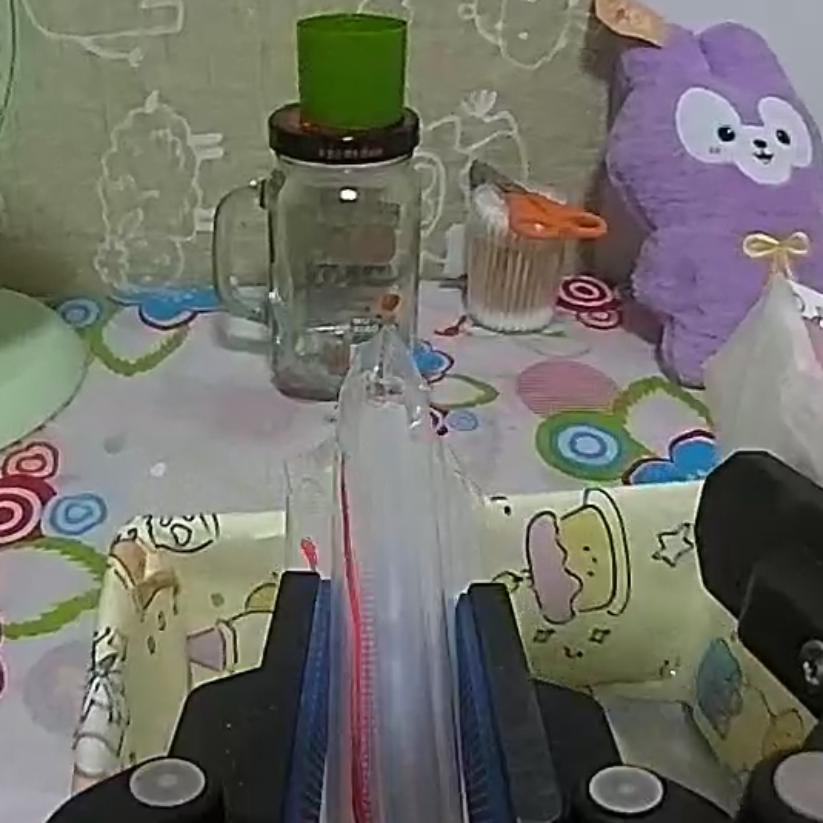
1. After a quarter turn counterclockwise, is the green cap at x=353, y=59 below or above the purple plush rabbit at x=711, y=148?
Below.
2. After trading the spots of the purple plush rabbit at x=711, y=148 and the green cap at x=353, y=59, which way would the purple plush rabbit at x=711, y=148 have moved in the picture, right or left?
Left.
